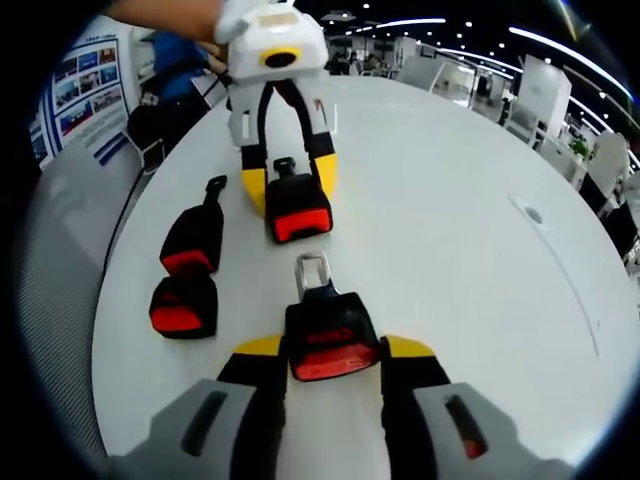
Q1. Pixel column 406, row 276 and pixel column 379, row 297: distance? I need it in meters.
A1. Approximately 0.030 m

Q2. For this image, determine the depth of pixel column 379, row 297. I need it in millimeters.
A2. Approximately 147 mm

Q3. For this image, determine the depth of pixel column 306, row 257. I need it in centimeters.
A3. Approximately 16.6 cm

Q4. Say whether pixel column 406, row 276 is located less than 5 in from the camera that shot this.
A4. Nope

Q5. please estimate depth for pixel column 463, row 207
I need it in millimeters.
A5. Approximately 211 mm

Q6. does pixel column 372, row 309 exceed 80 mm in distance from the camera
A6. Yep

